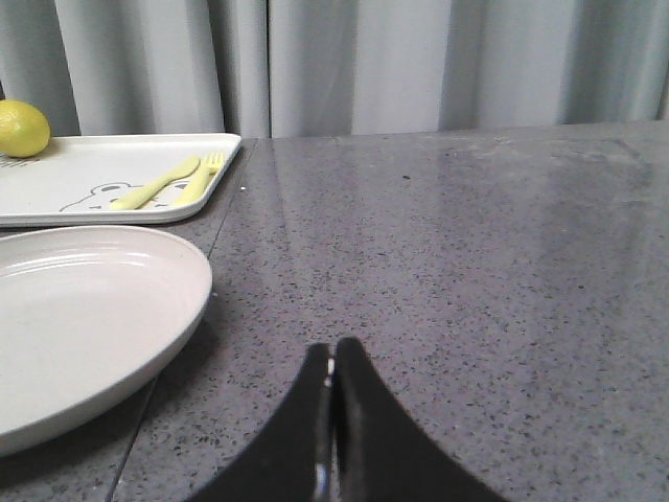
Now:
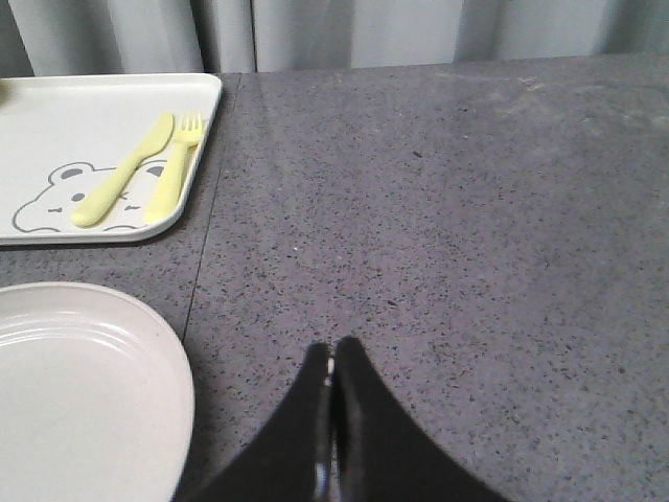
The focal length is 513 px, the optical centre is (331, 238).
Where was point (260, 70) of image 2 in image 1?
[274, 136]
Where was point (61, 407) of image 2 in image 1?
[94, 310]
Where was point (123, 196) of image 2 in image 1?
[154, 199]
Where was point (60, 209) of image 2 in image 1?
[99, 206]
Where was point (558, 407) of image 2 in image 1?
[526, 304]
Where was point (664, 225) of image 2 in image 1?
[618, 210]
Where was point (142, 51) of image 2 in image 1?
[175, 121]
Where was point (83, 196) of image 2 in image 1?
[119, 199]
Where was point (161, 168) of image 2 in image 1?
[186, 185]
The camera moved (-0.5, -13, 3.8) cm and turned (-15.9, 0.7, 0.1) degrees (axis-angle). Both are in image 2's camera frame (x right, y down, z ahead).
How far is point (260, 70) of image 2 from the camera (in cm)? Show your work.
In image 1: (274, 136)
Lens distortion: small
Corrected for the turn = (274, 136) rotated by (15.9, -0.7, -0.1) degrees = (261, -25)
Shift in y = -25 - 70 = -95 px
Pixels from centre = -25 - 238 = -263 px
Depth = (focal length * move down - pixels from centre * move ahead) / shift = (513 * (-13) - (-263) * 3.8) / (-95) = (-6669 - (-999.4)) / (-95) = -5669.6 / (-95) = 59.7 cm
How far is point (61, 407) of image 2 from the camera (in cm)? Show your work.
In image 1: (94, 310)
Lens distortion: small
Corrected for the turn = (94, 310) rotated by (15.9, -0.7, -0.1) degrees = (86, 167)
Shift in y = 167 - 407 = -240 px
Pixels from centre = 167 - 238 = -71 px
Depth = (focal length * move down - pixels from centre * move ahead) / shift = (513 * (-13) - (-71) * 3.8) / (-240) = (-6669 - (-269.8)) / (-240) = -6399.2 / (-240) = 26.7 cm
